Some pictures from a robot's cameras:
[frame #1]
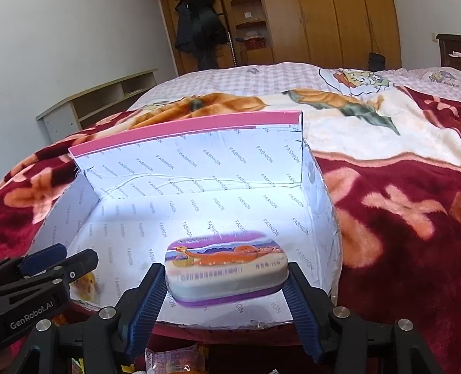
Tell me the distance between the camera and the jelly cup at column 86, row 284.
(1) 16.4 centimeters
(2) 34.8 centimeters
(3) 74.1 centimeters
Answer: 1
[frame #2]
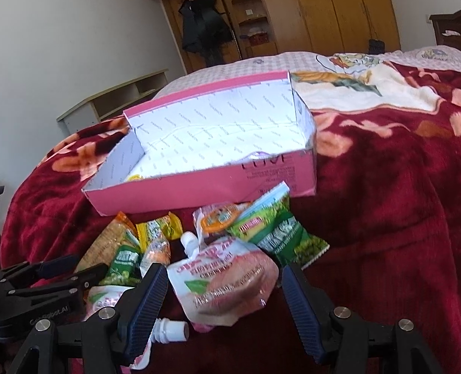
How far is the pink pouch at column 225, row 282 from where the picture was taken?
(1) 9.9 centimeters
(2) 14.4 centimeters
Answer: 2
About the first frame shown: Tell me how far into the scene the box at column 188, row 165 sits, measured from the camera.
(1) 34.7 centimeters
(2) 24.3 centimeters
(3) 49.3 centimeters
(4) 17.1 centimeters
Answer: 2
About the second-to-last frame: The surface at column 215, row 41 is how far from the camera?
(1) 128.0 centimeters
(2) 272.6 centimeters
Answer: 2
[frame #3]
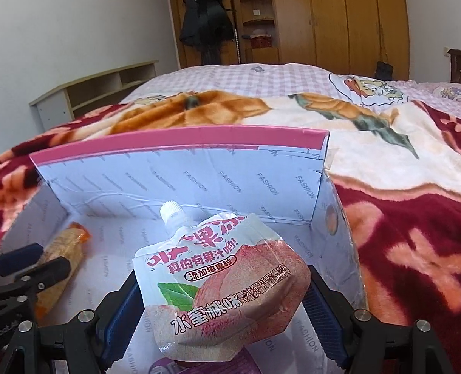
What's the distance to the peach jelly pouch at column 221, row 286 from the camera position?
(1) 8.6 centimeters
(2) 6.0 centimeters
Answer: 1
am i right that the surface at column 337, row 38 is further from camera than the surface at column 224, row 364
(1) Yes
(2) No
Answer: 1
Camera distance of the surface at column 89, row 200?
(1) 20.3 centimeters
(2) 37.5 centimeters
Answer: 1
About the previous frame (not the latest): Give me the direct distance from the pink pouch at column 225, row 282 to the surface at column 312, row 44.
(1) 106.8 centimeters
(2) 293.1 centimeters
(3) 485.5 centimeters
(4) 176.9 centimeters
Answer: 2
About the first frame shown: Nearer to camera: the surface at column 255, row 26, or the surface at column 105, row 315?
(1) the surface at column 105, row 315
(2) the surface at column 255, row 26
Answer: 1
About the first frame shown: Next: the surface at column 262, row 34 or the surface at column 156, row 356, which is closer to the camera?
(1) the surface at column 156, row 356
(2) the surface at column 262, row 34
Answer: 1
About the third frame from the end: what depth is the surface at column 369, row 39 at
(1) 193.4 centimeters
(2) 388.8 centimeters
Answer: 1
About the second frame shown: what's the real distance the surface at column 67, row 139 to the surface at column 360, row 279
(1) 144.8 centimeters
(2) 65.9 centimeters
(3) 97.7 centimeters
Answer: 2
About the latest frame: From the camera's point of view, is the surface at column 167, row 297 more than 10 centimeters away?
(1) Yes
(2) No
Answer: 2
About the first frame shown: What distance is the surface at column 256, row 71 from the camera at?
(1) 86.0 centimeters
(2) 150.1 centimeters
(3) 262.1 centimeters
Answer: 1
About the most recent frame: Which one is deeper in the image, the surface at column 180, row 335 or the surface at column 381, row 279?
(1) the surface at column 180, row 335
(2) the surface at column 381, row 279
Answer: 2
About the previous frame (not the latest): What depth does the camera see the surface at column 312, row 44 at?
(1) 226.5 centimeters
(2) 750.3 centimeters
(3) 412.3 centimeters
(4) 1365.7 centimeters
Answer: 1
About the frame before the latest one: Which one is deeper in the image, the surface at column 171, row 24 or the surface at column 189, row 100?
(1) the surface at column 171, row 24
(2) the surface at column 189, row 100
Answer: 1
